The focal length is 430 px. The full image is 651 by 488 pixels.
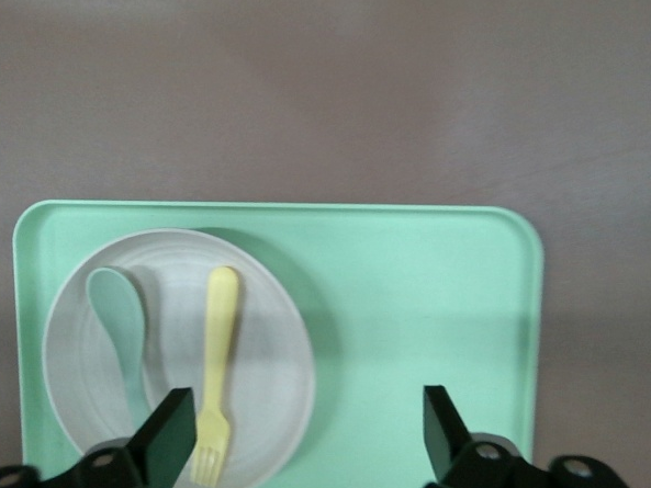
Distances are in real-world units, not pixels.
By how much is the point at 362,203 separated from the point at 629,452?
25.0 centimetres

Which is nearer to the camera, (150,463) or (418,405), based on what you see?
(150,463)

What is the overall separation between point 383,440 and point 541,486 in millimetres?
220

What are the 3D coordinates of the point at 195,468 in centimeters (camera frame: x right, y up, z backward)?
(-9.5, -16.6, -31.4)

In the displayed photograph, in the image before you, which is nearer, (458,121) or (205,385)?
(458,121)

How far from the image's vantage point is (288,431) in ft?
1.009

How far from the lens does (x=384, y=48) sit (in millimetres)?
286

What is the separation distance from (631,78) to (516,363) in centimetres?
20.1

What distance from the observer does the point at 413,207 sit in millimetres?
284

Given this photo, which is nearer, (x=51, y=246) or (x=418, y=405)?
(x=418, y=405)

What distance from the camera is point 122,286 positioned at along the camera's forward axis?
300 millimetres

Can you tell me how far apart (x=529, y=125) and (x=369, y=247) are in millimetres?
134

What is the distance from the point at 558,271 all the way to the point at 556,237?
0.023 metres

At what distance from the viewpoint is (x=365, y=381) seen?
0.301 m

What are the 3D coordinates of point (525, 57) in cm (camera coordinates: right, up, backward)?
(13.1, 12.3, -27.3)

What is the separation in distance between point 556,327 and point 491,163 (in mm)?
120

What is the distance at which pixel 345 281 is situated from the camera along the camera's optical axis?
29.7cm

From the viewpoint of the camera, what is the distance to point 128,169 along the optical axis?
12.49 inches

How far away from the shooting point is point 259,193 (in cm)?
30.5

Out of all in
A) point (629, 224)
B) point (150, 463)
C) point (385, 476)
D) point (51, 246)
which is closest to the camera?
point (150, 463)

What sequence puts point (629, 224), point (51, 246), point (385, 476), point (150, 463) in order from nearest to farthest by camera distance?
1. point (150, 463)
2. point (629, 224)
3. point (385, 476)
4. point (51, 246)

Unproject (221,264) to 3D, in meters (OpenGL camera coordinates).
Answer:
(-0.074, -0.015, -0.306)

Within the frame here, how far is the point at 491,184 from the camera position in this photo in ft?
0.926
